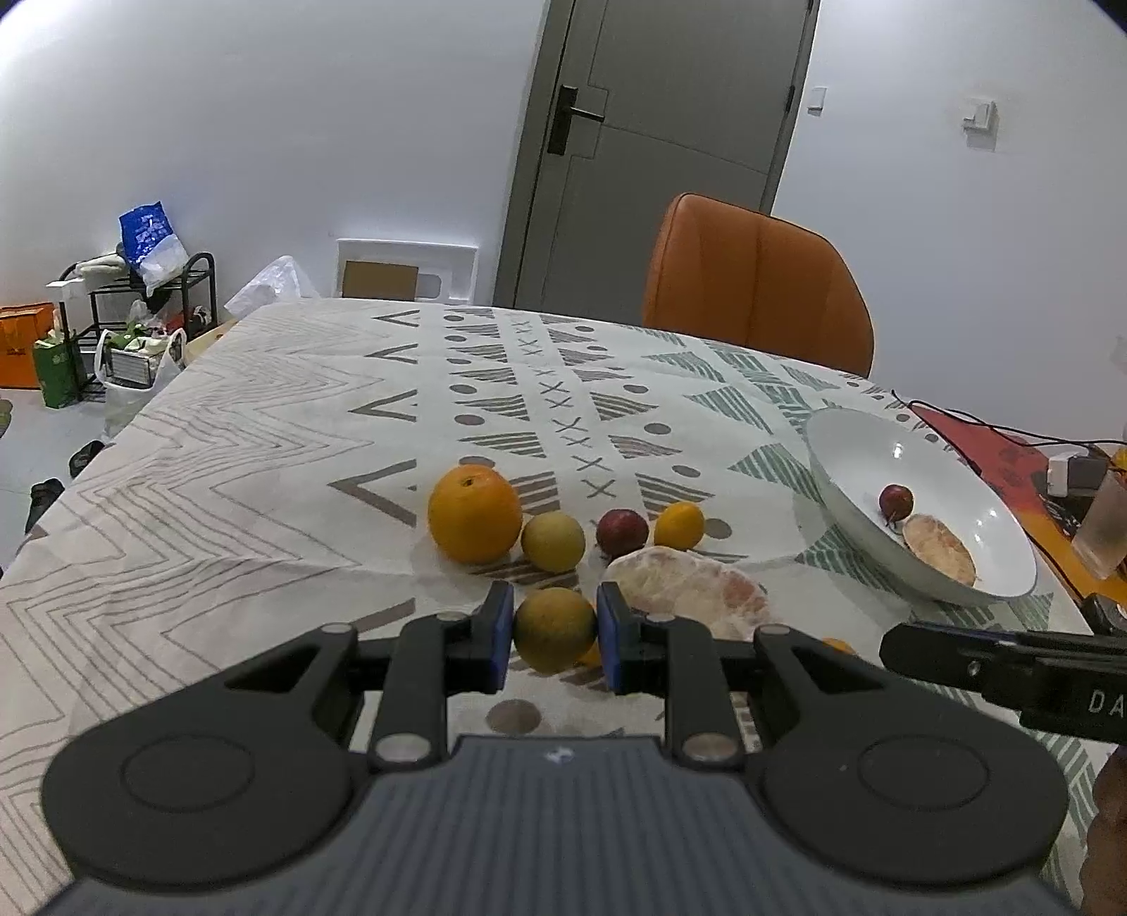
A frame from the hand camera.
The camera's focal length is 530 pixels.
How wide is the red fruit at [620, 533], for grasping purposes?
24 mm.
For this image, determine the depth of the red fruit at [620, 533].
235 mm.
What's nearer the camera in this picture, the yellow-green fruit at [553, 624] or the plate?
The yellow-green fruit.
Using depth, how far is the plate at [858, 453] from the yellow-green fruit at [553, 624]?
331 mm.
